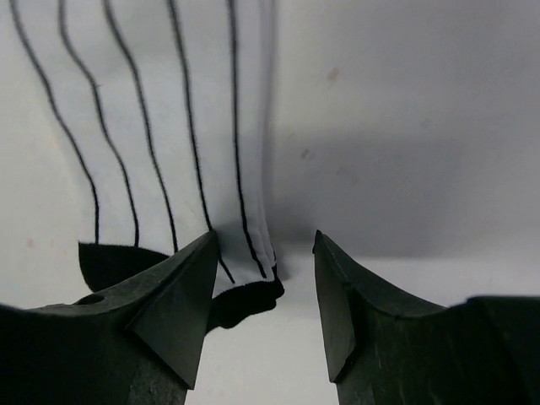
what is distance of the spot at [229, 45] to the camera
=> 11.6 cm, roughly.
does the spot at [335, 251] exceed 20 cm in distance from the camera
(Y/N)
=> N
How far is the spot at [335, 251] from the spot at [189, 189]?
=> Roughly 6.8 cm.
